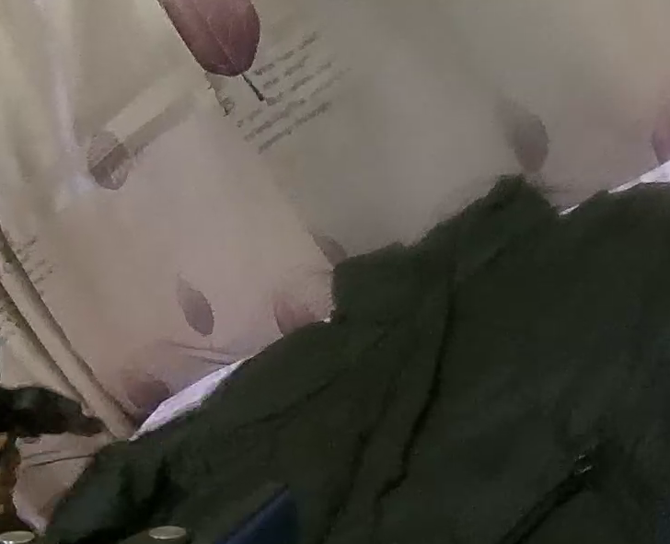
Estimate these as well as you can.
What's nearer the camera in this picture, pixel (154,344) or pixel (15,52)?
pixel (15,52)
how much farther is pixel (16,132) compared to pixel (465,114)
(Unit: m) Leave out the unit.
0.187
From this vantage point, how far off is pixel (112,275)? (Unit: m) Leave out the unit.
0.942
Tell me the distance between the camera and pixel (340,1). (Unit: m) Leave out the unit.
0.658
what's the real distance pixel (465,114) to pixel (94,83)
(Unit: m) Leave out the unit.
0.478
